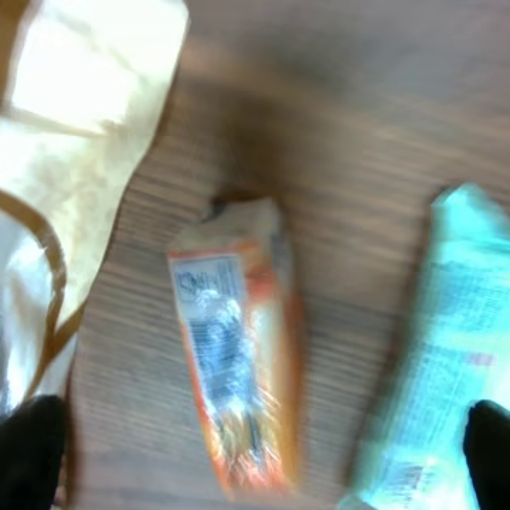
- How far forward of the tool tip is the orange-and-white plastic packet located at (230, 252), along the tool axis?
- 0.028 m
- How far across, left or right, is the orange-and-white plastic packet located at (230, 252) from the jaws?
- left by 0.009 m
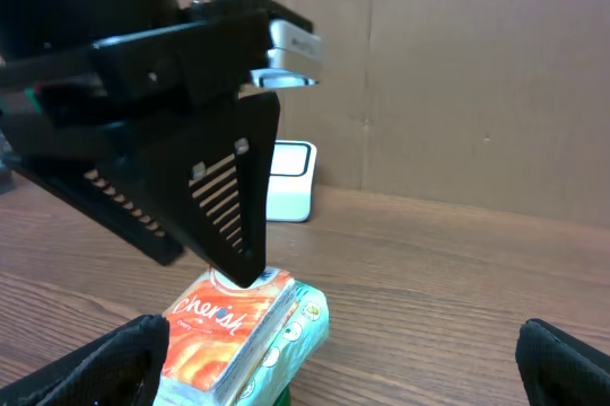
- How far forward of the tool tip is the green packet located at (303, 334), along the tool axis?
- 0.080 m
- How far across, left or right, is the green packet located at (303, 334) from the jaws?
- left by 0.022 m
